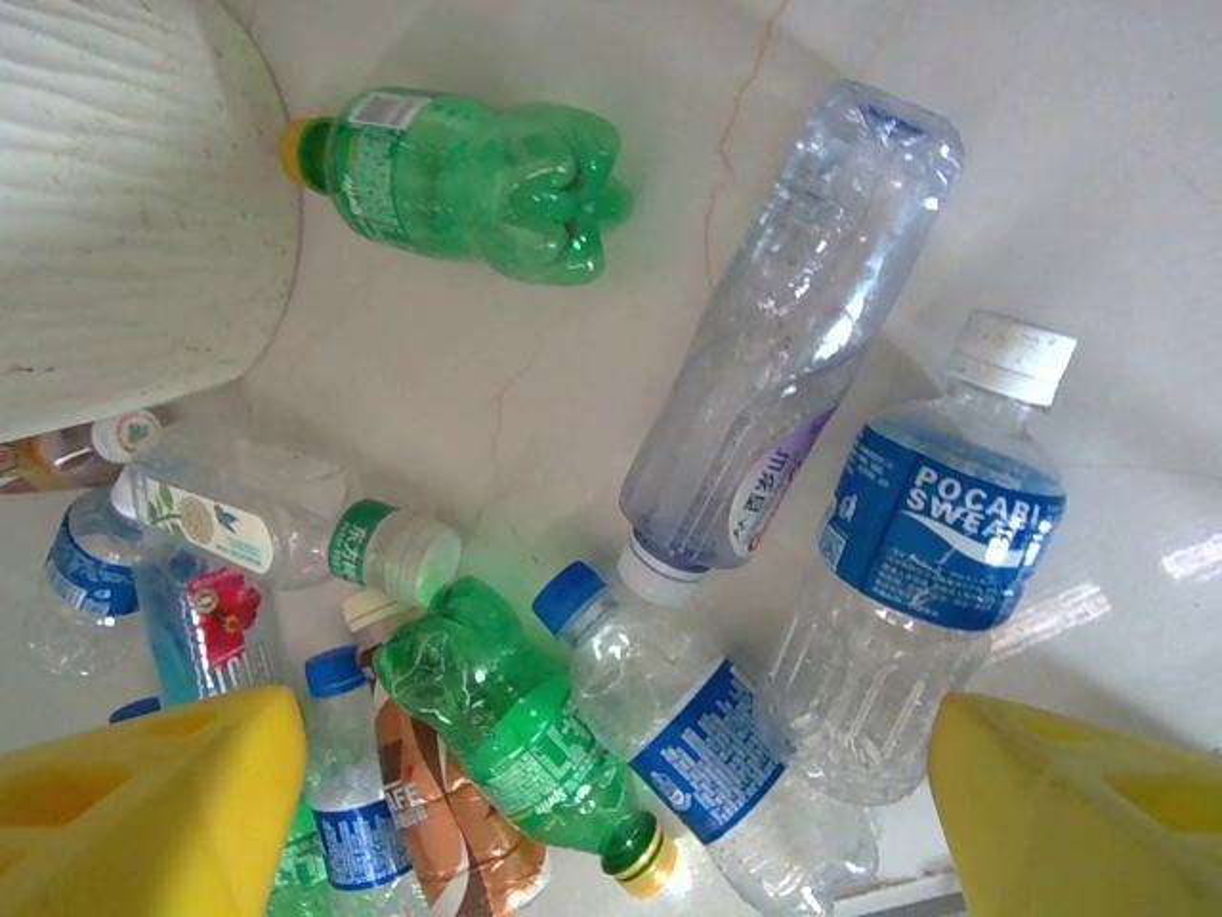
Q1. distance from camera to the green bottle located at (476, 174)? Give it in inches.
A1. ~10.0 in

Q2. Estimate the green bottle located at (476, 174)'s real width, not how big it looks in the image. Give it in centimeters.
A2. ~5.6 cm

